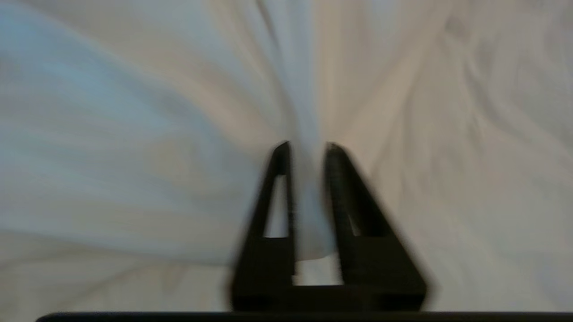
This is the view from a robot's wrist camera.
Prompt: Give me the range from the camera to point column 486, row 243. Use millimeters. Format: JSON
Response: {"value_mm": 218}

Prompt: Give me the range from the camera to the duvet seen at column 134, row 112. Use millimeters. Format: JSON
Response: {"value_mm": 208}

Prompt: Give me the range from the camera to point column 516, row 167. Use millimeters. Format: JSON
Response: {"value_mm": 223}

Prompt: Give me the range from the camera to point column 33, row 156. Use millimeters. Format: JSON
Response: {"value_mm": 196}

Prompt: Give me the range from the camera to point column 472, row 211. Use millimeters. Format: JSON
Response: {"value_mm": 222}

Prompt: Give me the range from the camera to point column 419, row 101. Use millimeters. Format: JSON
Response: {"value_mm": 239}

